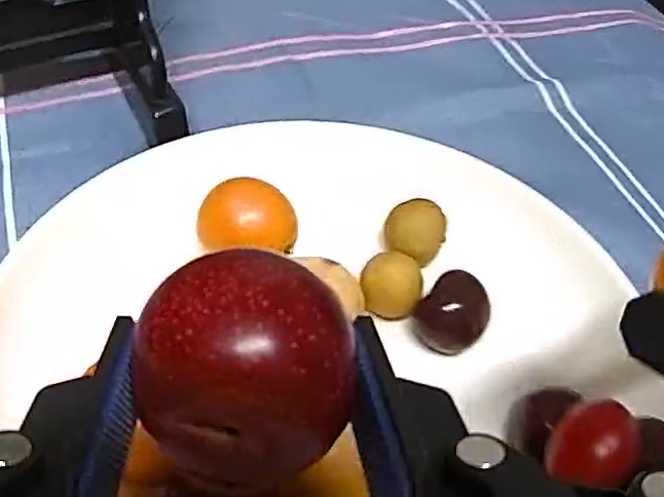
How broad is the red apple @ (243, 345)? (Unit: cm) 3.7 cm
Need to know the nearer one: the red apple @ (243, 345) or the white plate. the red apple
